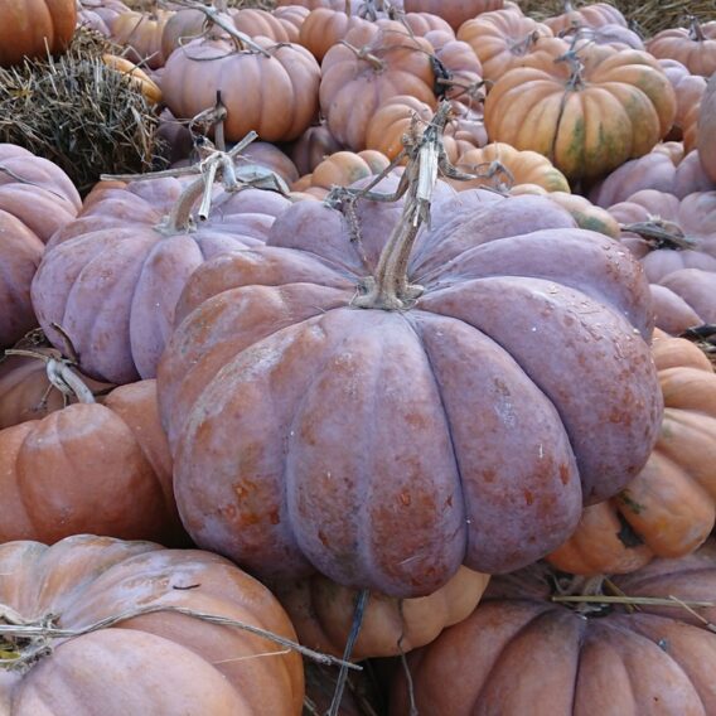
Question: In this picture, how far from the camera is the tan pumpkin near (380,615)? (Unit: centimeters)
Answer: 92.8 cm

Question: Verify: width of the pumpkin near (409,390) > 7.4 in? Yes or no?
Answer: Yes

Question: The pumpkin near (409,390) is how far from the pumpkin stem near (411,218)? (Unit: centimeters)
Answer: 12.2 cm

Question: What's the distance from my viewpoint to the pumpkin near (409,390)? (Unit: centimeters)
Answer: 81.3 cm

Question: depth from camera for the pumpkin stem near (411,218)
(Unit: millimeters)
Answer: 845 mm

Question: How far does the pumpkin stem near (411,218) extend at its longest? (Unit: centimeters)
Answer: 15.0 cm

